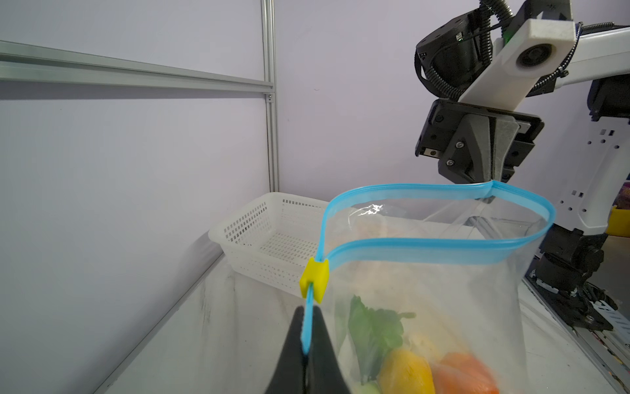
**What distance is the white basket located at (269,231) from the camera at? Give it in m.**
Around 0.650 meters

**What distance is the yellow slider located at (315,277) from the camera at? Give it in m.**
Around 0.105 meters

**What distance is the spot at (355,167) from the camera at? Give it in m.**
Around 0.813 meters

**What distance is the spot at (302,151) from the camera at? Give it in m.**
Around 0.841 meters

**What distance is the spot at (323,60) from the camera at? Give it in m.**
Around 0.722 meters

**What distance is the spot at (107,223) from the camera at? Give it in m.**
Around 0.315 meters

